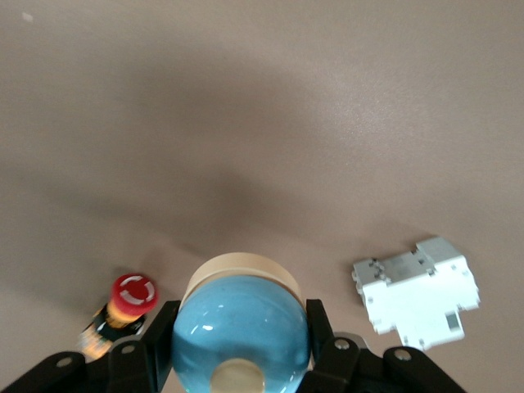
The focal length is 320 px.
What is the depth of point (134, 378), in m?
0.090
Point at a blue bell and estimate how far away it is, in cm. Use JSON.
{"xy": [238, 328], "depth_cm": 11.7}
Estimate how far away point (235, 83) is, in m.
0.222
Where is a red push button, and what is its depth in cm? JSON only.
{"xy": [132, 297], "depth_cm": 25.4}
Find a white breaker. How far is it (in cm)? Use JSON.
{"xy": [417, 290], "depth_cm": 22.1}
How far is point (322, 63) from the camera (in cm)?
21.3
